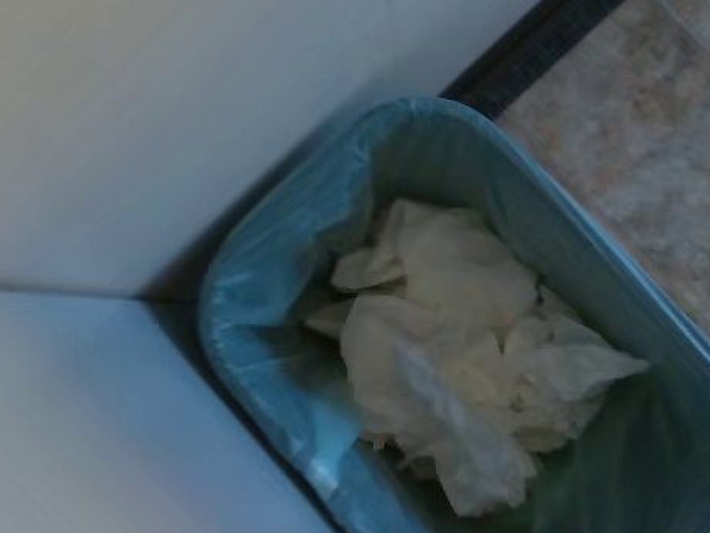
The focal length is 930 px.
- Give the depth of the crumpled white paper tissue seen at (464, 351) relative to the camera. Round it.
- 0.80 meters
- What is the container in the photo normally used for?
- It is normally used for holding waste until it is thrown away.
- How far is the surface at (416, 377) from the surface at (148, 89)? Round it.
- 0.45 meters
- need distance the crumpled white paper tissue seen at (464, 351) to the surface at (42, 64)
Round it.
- 0.54 meters
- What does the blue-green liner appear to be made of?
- Thin plastic film
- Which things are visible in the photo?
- Lined bin, crumpled tissues, white panels, mottled floor
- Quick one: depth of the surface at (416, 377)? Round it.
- 0.79 meters
